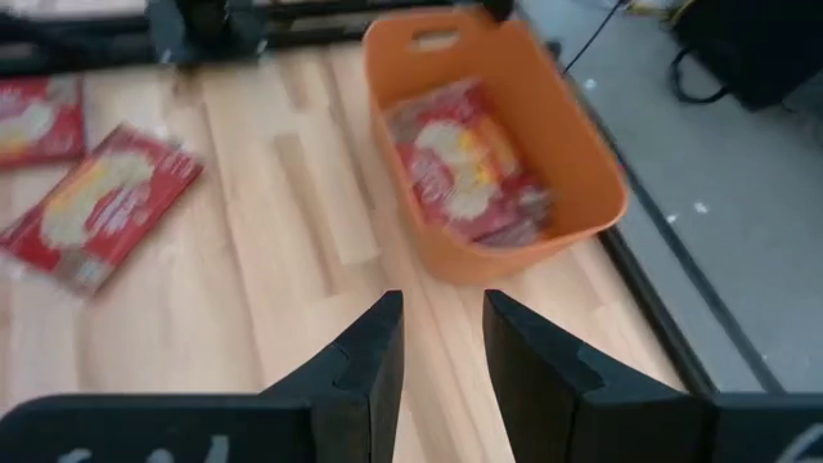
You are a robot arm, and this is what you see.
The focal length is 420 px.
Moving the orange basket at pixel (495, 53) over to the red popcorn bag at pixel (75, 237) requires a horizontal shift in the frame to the left.
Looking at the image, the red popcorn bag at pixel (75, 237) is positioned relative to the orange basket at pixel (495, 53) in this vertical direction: down.
